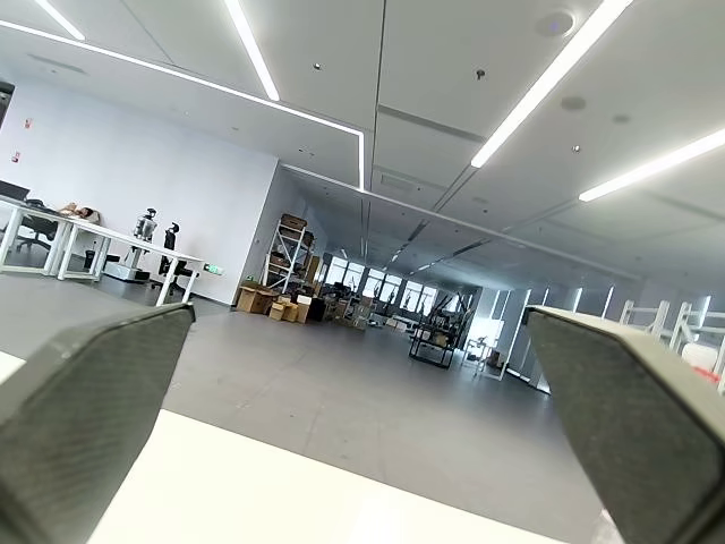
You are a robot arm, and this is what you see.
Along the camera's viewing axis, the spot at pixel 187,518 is 30.6 centimetres out.
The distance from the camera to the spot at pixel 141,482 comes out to 33.1 centimetres.
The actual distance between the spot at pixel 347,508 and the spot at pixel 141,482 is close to 21.3 centimetres.
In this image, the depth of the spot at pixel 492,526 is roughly 42.8 centimetres.
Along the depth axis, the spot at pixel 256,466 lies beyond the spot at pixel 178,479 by 6.3 centimetres.
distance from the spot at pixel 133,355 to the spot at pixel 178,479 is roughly 36.6 centimetres
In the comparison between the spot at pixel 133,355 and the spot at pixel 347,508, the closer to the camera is the spot at pixel 133,355.
